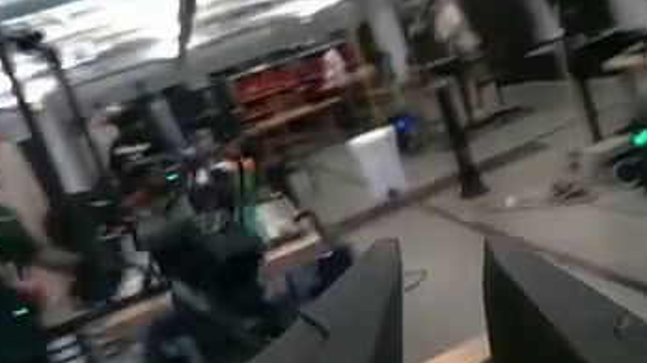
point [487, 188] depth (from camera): 4.44m
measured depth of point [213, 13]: 5.35m
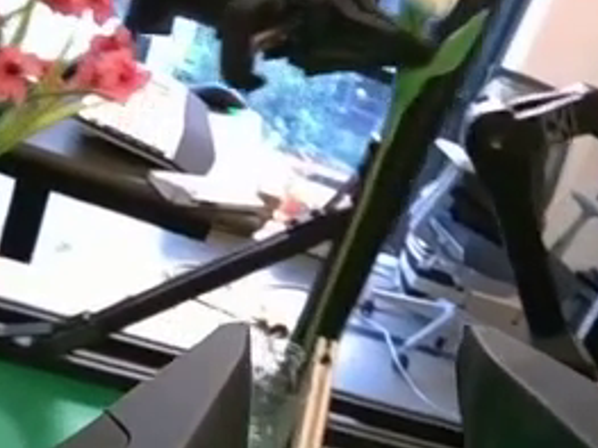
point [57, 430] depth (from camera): 0.58m
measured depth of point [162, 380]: 0.08m
